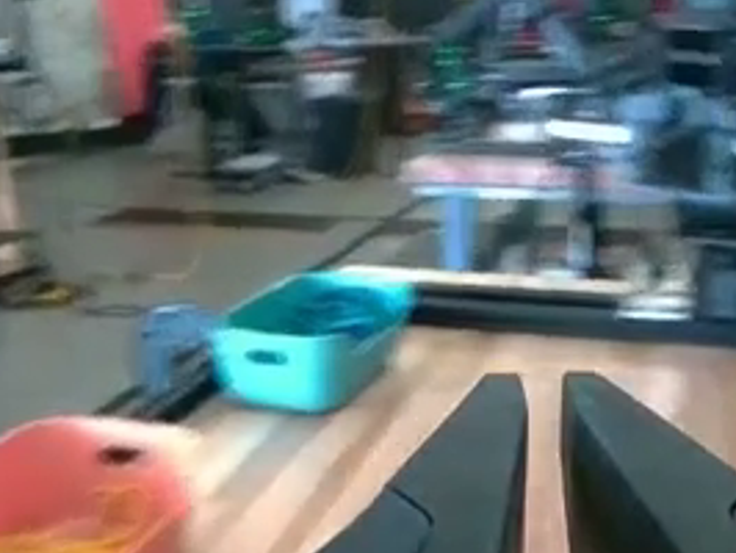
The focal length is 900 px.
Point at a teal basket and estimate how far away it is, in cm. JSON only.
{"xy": [291, 369], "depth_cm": 60.1}
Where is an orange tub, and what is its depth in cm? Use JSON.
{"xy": [23, 488], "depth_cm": 45.6}
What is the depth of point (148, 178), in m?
5.400
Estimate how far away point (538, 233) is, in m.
2.735
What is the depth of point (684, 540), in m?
0.066
